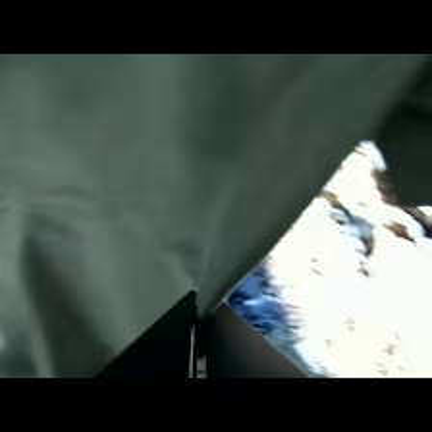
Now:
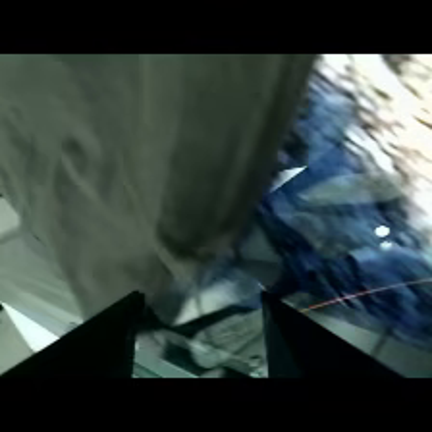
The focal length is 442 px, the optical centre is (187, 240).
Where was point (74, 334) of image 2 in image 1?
on the gripper
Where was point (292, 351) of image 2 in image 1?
on the gripper
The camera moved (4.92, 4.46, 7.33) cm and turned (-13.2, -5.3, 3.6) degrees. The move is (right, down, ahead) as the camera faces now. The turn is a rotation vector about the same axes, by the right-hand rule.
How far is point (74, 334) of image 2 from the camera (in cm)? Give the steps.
In image 1: it moves with the camera, so can't triangulate
Depth by eye ≈ 12.5 cm
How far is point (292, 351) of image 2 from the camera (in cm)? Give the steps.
In image 1: it moves with the camera, so can't triangulate
Depth by eye ≈ 12.6 cm
